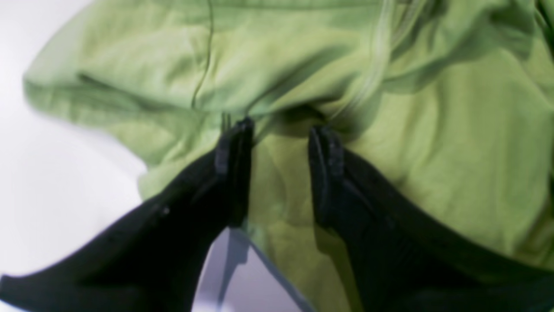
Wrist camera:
Q1. Work out how far the spot at pixel (181,68) is from the camera's viewpoint.
A1. Somewhere near 11.1 centimeters.

Q2. distance from camera to the spot at pixel (42,199)?
A2. 11.6 centimeters from the camera.

Q3. Tell me how far into the scene the spot at pixel (110,61) sits, measured from the camera.
A3. Approximately 11.2 centimeters.

Q4. In the actual world, the spot at pixel (181,68) is how far from the spot at pixel (42,199)?
A4. They're about 9.6 centimeters apart.

Q5. What distance separates the spot at pixel (329,112) from the camera?
A5. 11.0 centimeters, roughly.

Q6. At what distance from the camera does the spot at pixel (445,115) appear?
A6. Approximately 11.0 centimeters.

Q7. What distance is the spot at pixel (308,94) from the camera at?
A7. Roughly 10.8 centimeters from the viewpoint.

Q8. Depth estimate for the spot at pixel (20,217), please.
A8. Around 11.4 centimeters.

